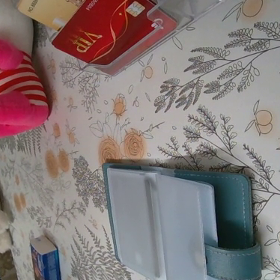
> What side-to-side motion aligns the claw with the small blue box at (47, 265)?
Options: right 137 millimeters | left 137 millimeters
left 137 millimeters
> Does the TCP fall short of the small blue box at (47, 265) after 430 millimeters along its heading?
Options: No | Yes
No
